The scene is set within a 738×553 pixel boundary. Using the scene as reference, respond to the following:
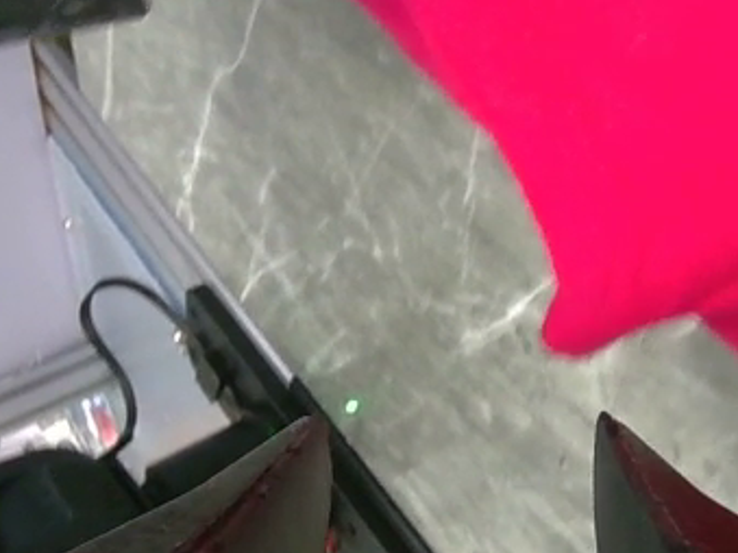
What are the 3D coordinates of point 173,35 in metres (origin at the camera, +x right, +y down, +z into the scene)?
(-0.078, -0.097, 0.366)

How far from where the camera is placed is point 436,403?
0.30m

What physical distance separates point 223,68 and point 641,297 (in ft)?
0.76

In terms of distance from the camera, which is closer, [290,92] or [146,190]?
[290,92]

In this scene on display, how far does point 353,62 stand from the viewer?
26.0cm

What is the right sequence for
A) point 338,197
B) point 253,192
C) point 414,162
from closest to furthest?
point 414,162 → point 338,197 → point 253,192

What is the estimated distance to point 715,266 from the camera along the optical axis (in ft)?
0.45

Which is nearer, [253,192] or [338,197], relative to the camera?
[338,197]

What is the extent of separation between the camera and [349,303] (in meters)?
0.32

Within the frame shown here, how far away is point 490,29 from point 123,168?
1.151 feet

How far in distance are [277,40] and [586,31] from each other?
0.528 feet

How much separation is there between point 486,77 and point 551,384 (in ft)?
0.32

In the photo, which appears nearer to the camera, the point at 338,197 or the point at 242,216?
the point at 338,197

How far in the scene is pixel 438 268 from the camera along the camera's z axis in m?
0.26

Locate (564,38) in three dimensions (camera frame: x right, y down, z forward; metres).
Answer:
(0.036, -0.044, 0.157)

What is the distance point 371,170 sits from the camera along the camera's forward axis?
27.5cm

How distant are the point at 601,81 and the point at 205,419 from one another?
40.4cm

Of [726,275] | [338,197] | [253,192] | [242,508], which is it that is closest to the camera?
[242,508]

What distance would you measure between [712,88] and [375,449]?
0.25 m

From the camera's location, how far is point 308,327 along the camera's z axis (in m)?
0.36

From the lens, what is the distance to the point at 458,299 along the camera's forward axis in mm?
260

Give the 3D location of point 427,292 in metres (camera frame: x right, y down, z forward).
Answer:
(0.019, 0.005, 0.273)

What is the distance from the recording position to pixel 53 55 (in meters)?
0.52
